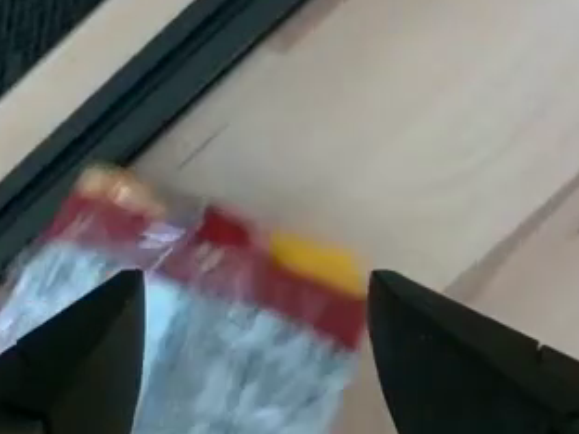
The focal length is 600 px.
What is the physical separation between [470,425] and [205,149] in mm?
131

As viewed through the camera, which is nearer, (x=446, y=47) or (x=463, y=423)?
(x=463, y=423)

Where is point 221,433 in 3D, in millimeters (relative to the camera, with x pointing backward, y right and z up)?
(-169, -20, -61)

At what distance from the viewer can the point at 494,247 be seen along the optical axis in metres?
0.196

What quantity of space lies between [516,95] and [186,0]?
10.6 centimetres

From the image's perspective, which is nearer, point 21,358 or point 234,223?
point 21,358

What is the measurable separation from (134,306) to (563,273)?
15.1 centimetres

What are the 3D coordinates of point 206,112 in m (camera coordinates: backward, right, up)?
(-0.189, -0.027, 0.033)

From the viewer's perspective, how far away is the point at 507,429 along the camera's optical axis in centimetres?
7.0

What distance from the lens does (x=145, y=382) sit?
0.543 ft

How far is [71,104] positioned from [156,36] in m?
0.034

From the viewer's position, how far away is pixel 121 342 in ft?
0.272

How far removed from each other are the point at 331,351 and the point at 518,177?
0.080 metres

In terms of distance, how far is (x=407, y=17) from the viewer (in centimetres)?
19.1

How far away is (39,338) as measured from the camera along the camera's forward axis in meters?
0.073

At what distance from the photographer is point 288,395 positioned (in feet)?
0.557

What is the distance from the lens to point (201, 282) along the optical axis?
166 mm

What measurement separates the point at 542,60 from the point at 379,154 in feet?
0.190

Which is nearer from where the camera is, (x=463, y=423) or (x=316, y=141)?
(x=463, y=423)

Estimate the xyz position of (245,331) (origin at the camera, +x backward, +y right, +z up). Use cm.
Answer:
(-16.6, -1.3, -3.1)

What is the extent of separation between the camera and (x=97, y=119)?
0.588 ft
